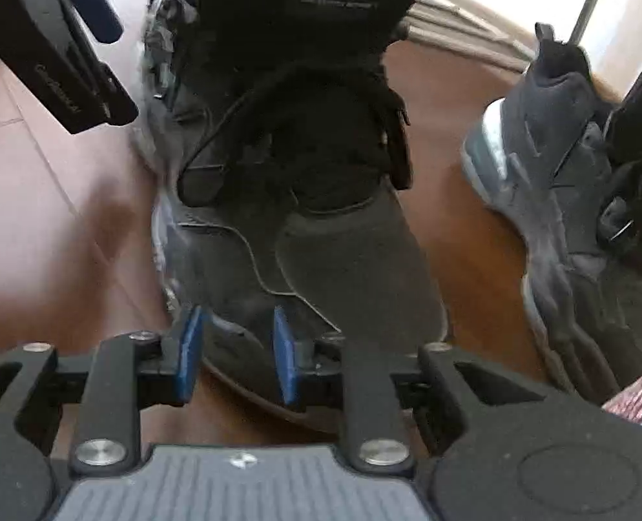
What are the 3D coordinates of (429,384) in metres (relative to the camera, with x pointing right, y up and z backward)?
(0.021, -0.023, -0.088)

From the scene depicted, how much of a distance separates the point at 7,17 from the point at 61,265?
0.376 feet

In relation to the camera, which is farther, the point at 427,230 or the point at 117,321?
the point at 427,230

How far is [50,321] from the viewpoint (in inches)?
7.17

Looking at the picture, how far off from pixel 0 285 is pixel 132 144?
0.130m

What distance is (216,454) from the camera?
0.203 feet

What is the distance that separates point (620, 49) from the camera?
482 millimetres

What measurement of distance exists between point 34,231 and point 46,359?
6.27 inches

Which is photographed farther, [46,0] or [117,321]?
[117,321]

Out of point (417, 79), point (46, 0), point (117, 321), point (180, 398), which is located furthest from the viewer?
point (417, 79)

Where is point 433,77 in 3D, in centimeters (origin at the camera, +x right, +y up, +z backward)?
(13.0, 19.7, -50.4)

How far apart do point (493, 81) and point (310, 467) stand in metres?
0.603

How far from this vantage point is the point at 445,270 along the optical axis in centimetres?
29.0

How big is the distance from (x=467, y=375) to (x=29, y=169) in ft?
0.817

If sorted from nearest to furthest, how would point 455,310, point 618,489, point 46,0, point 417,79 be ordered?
point 618,489 → point 46,0 → point 455,310 → point 417,79

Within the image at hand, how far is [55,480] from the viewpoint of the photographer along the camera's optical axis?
5.3 cm

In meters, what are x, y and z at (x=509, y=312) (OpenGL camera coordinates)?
(0.117, -0.034, -0.284)

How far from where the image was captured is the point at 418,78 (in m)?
0.488

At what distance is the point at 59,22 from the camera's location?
0.162 meters

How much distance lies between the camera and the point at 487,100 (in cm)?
51.2

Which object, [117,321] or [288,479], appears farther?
[117,321]

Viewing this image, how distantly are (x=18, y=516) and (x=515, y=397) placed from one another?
0.080 meters

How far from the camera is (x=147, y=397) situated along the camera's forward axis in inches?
3.62
